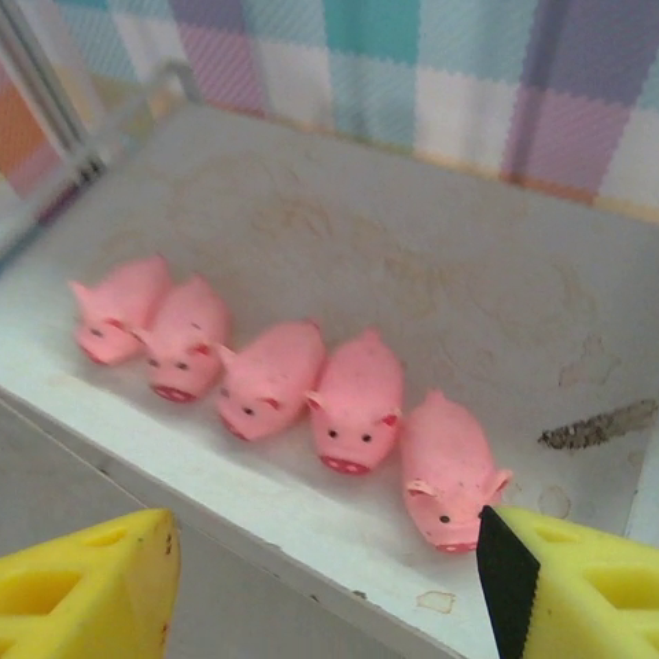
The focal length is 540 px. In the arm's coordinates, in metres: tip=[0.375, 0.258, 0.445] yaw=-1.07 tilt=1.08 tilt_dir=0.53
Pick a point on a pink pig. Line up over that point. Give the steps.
Pink pig: pixel (452, 477)
Going straight down, the gripper lands at: (346, 616)
Error right in the image ≈ 0.034 m
Error up in the image ≈ 0.034 m
Image right, in the arm's axes = (cos(yaw), sin(yaw)) = (cos(-1.07), sin(-1.07)) = (0.480, -0.877)
Image up, in the arm's axes = (-sin(yaw), cos(yaw)) = (0.877, 0.480)
Move = error right · image right + error up · image up = 0.034 · (0.480, -0.877) + 0.034 · (0.877, 0.480) = (0.046, -0.013) m
New position = tip + move = (0.375, 0.258) + (0.046, -0.013) = (0.421, 0.245) m
Length of the move = √(0.046² + (-0.013)²) = 0.048 m
Lined up already (within 0.02 m)? 0.048 ≥ 0.02, so no
